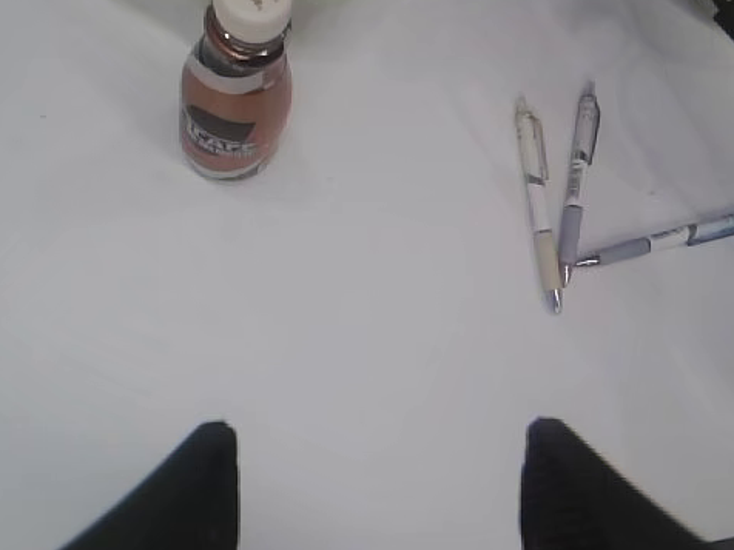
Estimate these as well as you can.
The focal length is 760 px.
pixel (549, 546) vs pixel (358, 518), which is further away pixel (358, 518)
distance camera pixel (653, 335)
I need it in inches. 20.0
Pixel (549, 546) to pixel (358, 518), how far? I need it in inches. 13.8
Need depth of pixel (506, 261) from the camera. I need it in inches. 19.5
